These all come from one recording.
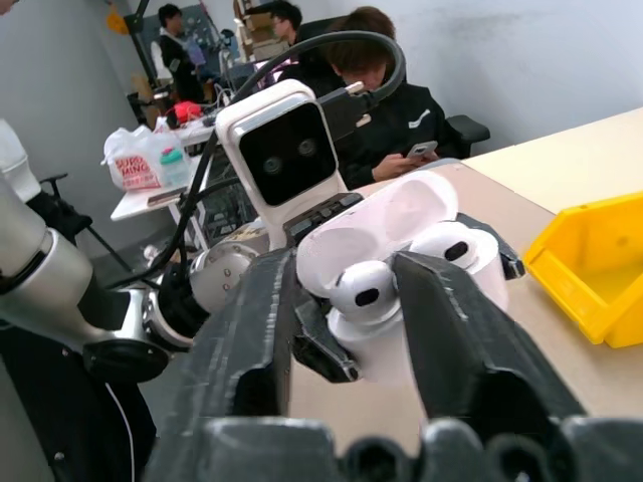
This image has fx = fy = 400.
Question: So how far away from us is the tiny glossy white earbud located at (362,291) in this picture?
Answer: ~11.3 centimeters

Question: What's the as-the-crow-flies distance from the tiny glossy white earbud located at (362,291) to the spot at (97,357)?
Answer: ~25.7 centimeters

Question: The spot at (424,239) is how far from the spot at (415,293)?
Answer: ~3.4 centimeters

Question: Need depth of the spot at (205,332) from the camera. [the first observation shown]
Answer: ~6.4 centimeters

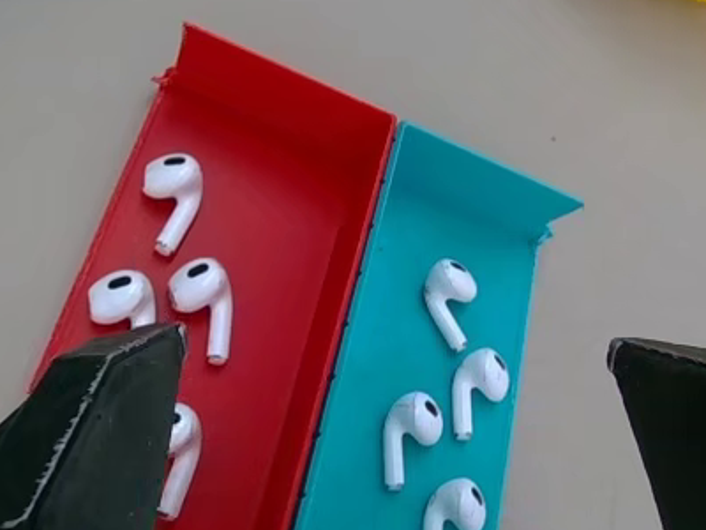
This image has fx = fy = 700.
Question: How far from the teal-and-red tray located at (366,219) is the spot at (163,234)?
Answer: ~6.1 centimeters

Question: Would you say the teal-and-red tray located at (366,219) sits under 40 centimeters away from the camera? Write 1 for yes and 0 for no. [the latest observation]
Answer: 1

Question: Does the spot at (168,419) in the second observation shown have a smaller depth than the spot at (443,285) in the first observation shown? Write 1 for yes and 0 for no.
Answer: 0

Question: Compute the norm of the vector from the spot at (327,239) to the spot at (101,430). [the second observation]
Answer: ~16.7 centimeters

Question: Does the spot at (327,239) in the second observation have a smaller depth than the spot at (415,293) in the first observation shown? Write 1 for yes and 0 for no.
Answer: 0

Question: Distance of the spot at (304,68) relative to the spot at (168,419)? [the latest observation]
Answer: ~18.3 centimeters

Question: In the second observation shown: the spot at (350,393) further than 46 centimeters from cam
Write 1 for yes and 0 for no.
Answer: 0

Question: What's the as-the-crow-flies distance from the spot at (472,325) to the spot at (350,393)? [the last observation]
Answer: ~5.3 centimeters

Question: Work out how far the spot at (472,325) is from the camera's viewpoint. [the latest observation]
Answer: ~24.3 centimeters

